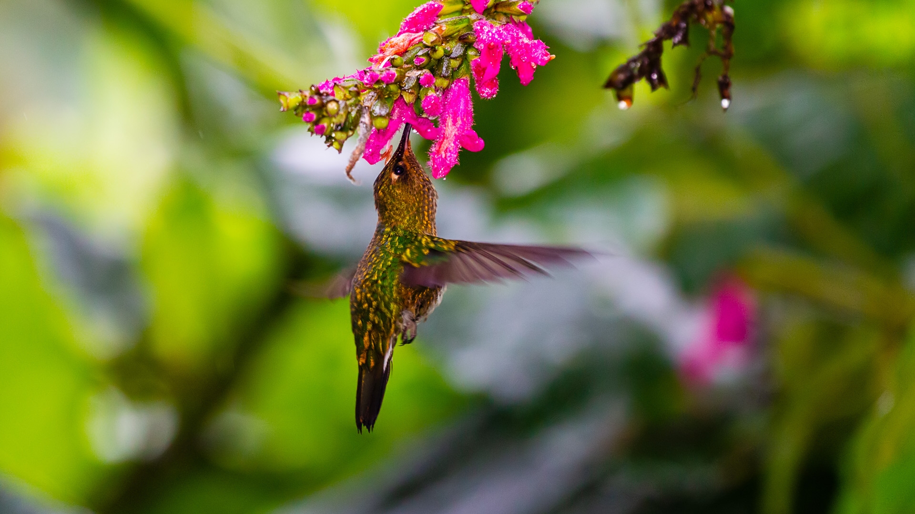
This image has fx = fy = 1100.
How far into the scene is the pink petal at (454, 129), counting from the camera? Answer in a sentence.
The photo places the pink petal at (454, 129) at a depth of 289 mm.
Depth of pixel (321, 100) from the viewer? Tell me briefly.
The distance between the lens and pixel (321, 100) is 249 mm.
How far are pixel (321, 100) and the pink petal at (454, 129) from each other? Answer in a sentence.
The 3D distance between pixel (321, 100) and the pink petal at (454, 129) comes to 50 mm.
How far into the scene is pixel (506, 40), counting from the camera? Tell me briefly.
Pixel (506, 40) lies at roughly 276 mm from the camera.
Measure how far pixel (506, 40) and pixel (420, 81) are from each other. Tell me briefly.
Straight-line distance, pixel (506, 40) to pixel (420, 81): 25 mm.
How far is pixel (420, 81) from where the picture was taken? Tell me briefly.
Pixel (420, 81) has a depth from the camera of 269 mm.
